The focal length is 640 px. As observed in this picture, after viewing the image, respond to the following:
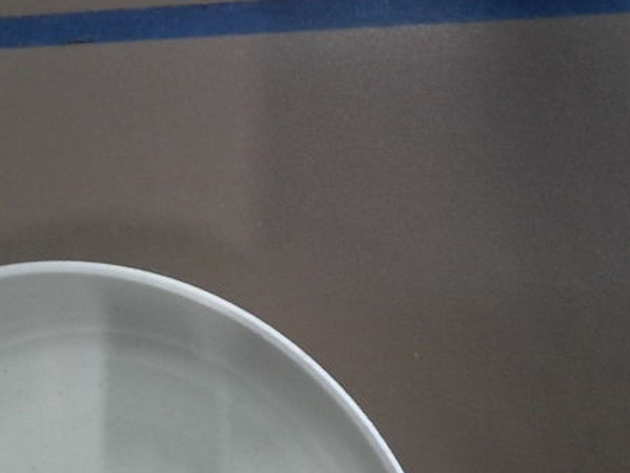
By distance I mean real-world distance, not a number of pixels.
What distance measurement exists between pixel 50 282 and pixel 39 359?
26 mm

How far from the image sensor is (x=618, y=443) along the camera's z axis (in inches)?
6.81

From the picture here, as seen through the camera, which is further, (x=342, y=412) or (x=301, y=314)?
(x=301, y=314)

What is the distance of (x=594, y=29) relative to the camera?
180 millimetres

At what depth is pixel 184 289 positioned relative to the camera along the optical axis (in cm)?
16.8

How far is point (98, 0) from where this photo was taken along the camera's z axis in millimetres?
196

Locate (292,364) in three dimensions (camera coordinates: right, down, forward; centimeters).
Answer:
(-0.6, 3.3, 16.6)

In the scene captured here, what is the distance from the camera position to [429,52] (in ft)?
0.605

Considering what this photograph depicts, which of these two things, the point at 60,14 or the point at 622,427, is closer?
the point at 622,427

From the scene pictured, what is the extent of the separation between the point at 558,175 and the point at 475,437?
2.97 inches

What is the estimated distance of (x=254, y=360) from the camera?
17.1 cm

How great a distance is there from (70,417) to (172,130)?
0.291 ft

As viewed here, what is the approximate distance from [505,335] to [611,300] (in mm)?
30

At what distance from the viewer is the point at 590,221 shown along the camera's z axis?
0.177 m

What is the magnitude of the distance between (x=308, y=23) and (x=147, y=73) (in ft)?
0.165

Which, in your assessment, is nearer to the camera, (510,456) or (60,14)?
(510,456)

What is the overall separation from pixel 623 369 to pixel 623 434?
0.017 meters

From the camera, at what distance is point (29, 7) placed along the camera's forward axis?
19.8 cm

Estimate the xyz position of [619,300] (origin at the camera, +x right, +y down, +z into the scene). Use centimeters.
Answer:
(8.2, 1.7, 17.5)

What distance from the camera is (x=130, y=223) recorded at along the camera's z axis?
0.191 metres

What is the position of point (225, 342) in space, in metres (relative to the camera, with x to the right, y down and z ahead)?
(-0.024, 0.028, 0.172)
